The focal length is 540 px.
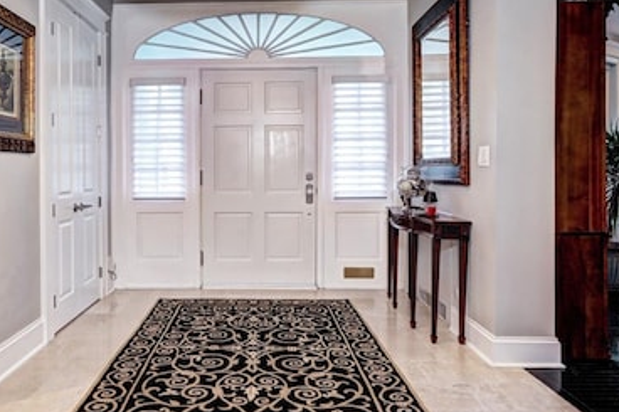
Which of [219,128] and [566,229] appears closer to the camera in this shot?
[566,229]

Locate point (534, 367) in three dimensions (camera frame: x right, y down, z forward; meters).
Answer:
(1.25, 0.89, 3.26)

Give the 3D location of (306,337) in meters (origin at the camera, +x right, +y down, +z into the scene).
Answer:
(-0.03, 0.85, 3.67)

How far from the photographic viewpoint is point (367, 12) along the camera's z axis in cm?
500

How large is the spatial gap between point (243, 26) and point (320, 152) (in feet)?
4.63

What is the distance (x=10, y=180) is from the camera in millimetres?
2869

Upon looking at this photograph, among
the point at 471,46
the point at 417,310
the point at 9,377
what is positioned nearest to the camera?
the point at 9,377

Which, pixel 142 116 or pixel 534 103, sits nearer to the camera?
pixel 534 103

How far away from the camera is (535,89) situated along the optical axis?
10.4 feet

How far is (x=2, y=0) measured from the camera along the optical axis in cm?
271

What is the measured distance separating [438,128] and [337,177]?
4.05 ft

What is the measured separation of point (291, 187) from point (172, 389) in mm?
2647

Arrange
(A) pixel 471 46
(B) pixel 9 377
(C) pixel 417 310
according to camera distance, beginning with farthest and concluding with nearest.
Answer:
(C) pixel 417 310
(A) pixel 471 46
(B) pixel 9 377

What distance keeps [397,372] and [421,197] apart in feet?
5.75

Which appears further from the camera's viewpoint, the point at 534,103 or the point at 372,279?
the point at 372,279

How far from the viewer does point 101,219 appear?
14.8ft

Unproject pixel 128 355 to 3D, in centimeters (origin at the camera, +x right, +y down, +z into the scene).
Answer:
(-109, 89, 324)

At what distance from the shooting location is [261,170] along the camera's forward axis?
16.7 ft

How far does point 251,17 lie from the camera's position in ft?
16.3

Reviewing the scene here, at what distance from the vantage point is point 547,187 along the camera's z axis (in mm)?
3222

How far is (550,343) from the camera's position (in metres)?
3.30

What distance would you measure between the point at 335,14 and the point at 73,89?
250 cm

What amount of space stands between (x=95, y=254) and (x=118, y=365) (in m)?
1.57
